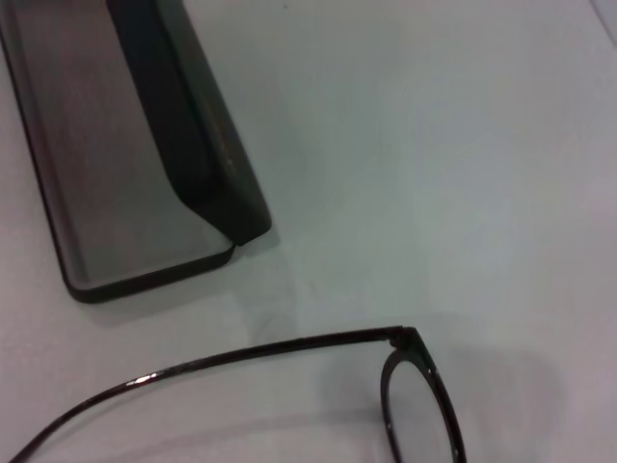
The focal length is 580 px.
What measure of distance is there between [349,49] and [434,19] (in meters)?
0.071

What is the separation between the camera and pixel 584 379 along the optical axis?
30.9 centimetres

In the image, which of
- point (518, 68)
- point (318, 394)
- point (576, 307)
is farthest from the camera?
point (518, 68)

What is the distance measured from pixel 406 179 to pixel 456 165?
0.036 m

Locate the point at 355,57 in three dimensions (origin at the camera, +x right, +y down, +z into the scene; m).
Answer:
(0.025, -0.108, 0.361)

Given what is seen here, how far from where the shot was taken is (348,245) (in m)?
0.306

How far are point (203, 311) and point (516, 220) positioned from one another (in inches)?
7.39

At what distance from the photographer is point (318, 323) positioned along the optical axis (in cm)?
28.4

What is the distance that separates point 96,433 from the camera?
0.242 m

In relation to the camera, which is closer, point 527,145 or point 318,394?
point 318,394

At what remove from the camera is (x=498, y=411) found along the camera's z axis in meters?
0.289

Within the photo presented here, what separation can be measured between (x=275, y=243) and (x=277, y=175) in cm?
4.0

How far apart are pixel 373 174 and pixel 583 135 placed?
0.156 meters

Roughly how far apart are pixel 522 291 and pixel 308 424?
0.464 ft

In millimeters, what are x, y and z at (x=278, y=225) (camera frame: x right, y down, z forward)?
(-19, -4, 300)

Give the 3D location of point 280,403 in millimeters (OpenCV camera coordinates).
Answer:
(-16, 77, 264)

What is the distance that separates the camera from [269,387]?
0.266m

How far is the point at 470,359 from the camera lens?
297mm

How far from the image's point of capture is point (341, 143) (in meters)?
0.331

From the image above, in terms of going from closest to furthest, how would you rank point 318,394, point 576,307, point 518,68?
point 318,394 → point 576,307 → point 518,68

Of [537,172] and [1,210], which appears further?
[537,172]

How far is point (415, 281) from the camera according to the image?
0.307 metres

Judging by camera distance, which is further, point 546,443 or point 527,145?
point 527,145
